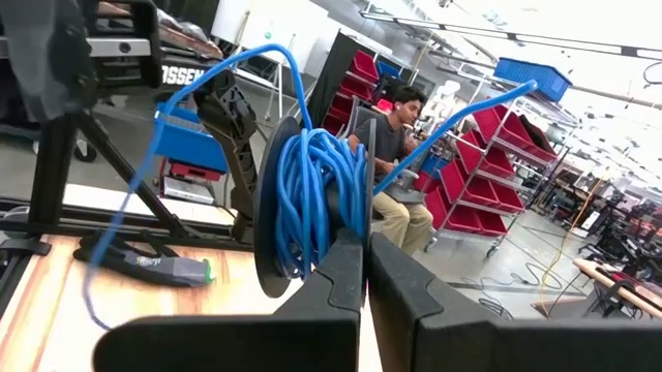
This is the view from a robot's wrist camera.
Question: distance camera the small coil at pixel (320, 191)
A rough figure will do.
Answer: Depth: 5 in.

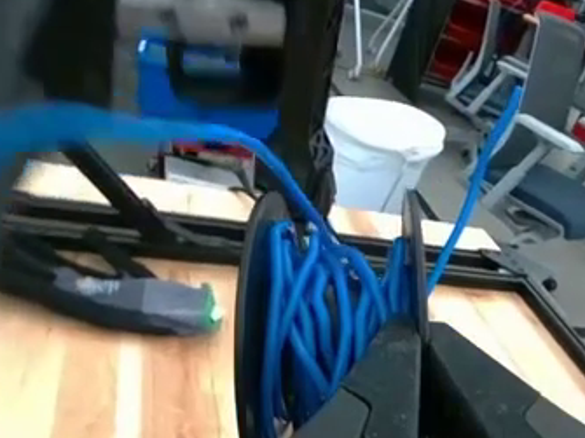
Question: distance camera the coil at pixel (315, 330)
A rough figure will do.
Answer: Depth: 5 in.

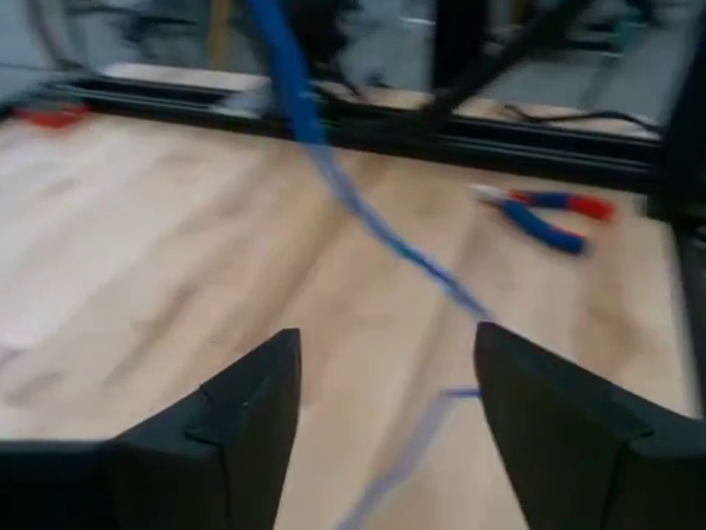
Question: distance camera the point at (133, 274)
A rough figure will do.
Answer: Depth: 13 in.

